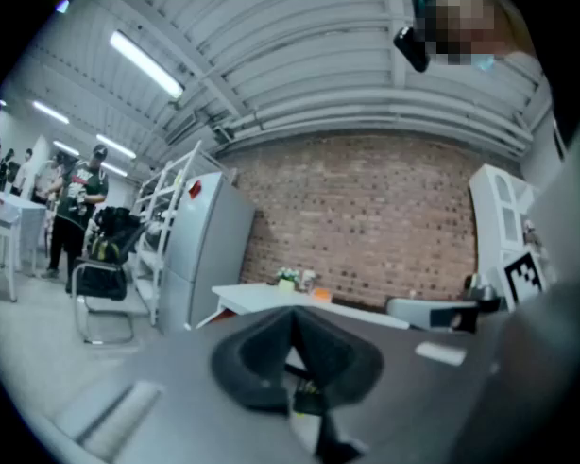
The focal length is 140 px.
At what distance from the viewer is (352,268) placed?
1.02m

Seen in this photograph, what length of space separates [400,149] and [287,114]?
1330 millimetres

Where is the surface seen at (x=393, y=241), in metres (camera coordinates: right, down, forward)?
(0.793, 0.069, 0.954)

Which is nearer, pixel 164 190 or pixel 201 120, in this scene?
pixel 164 190

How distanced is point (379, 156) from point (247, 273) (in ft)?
5.70

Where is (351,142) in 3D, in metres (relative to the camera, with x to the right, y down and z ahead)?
(0.651, -0.951, 1.299)

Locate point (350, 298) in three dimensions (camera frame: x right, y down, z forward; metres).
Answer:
(0.461, 0.499, 0.971)

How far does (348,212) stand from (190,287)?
1.34 metres

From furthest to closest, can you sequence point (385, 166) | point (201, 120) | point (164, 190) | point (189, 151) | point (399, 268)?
point (189, 151) → point (201, 120) → point (164, 190) → point (385, 166) → point (399, 268)

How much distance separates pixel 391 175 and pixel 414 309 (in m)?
1.36

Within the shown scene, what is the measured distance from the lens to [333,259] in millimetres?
1095

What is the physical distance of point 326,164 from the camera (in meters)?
1.33

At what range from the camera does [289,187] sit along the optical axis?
1.43 metres

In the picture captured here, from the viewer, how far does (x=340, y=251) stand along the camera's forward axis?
1.09m

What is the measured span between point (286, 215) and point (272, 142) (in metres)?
1.14

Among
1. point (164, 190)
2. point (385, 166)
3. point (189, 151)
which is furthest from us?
point (189, 151)

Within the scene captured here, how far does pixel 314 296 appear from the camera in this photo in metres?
0.99

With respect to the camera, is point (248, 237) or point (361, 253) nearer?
point (361, 253)

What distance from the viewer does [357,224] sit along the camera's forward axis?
1089 mm

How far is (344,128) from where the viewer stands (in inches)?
54.46

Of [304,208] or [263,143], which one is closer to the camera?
[304,208]

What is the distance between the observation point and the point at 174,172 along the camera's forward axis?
1700mm

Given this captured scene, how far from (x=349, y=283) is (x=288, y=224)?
737 mm
